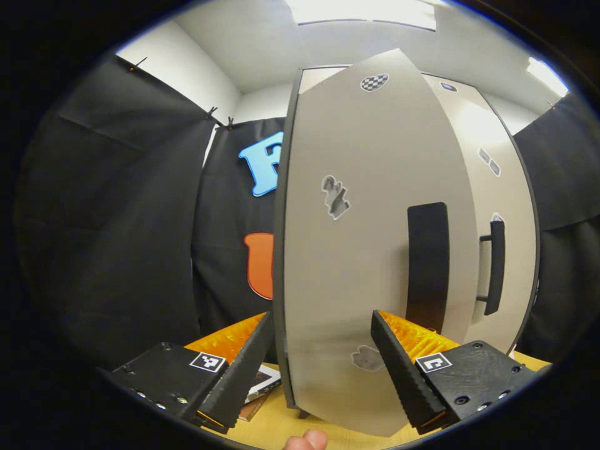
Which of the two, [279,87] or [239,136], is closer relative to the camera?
[239,136]

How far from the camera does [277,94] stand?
1.34 m

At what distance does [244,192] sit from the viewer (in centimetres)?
88.8

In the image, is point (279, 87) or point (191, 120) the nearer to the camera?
point (191, 120)

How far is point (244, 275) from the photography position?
80.0cm

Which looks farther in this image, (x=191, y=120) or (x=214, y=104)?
(x=214, y=104)

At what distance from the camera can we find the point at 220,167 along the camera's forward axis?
90.6 cm

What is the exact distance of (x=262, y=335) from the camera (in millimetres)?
120

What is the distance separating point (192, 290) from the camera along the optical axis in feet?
2.45

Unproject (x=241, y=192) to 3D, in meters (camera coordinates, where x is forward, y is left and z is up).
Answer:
(0.887, 0.273, 0.167)

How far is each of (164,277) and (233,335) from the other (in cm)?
74.2

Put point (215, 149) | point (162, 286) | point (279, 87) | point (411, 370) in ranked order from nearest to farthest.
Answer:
point (411, 370) → point (162, 286) → point (215, 149) → point (279, 87)

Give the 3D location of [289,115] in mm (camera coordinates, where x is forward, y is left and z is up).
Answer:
(354, 29, 252)

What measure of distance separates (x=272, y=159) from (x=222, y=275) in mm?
635

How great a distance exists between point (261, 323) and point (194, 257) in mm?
809

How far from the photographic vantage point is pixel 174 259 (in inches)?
27.23

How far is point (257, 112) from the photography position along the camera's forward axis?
1.34 meters

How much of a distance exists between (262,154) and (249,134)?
0.19 metres

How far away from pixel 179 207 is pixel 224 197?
22.2 cm

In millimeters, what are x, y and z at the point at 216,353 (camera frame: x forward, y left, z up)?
(81, 49, -78)

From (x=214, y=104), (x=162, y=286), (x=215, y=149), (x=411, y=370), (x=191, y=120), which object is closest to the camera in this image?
(x=411, y=370)

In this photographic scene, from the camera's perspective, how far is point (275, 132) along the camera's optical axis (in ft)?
3.03

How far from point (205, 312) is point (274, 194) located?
0.69 meters
